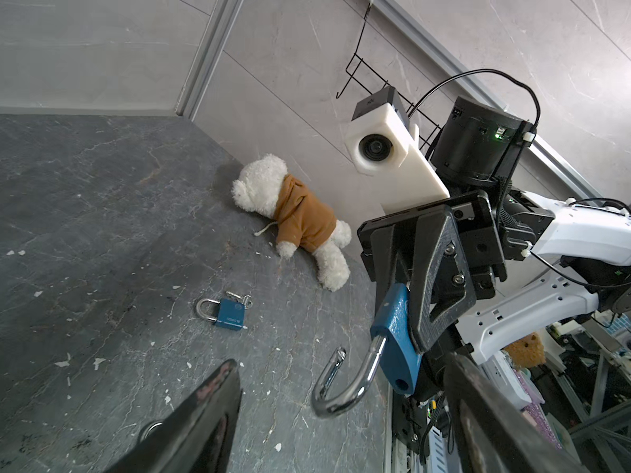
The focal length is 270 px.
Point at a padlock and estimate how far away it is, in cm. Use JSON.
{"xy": [234, 305], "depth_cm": 37.8}
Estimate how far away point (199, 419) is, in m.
0.068
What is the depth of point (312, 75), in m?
0.657
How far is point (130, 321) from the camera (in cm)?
29.8
